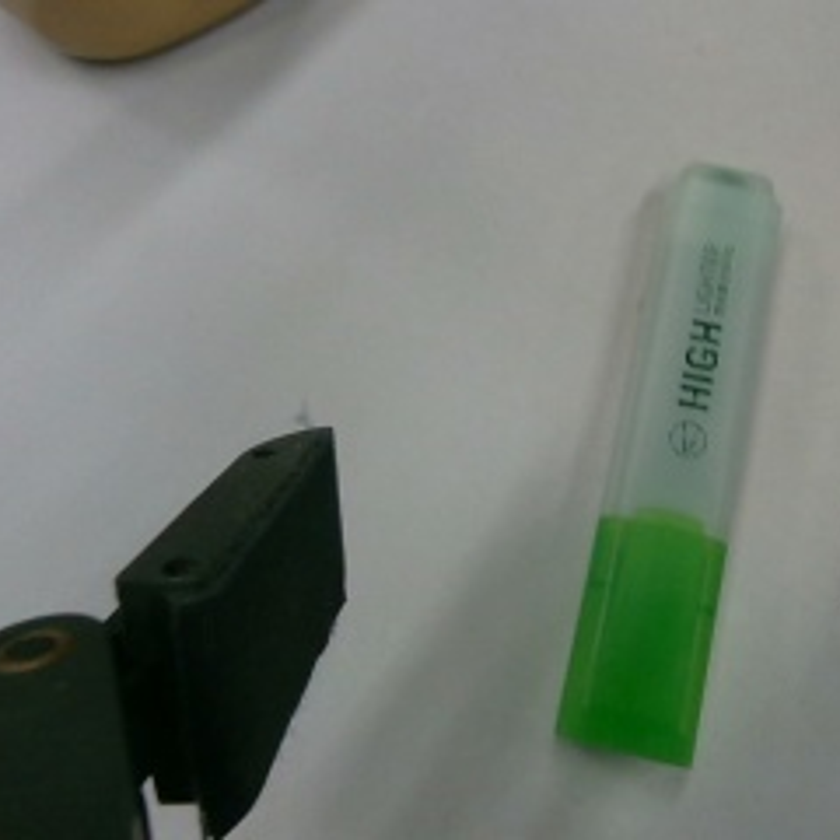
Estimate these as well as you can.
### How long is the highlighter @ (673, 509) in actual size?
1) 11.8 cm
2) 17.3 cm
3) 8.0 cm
1) 11.8 cm

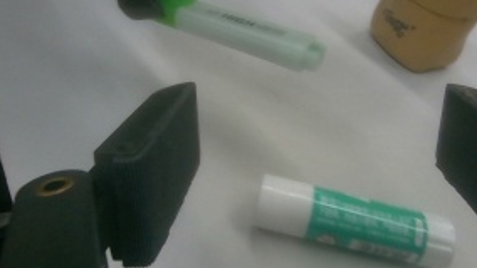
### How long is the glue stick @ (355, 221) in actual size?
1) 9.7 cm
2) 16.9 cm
1) 9.7 cm

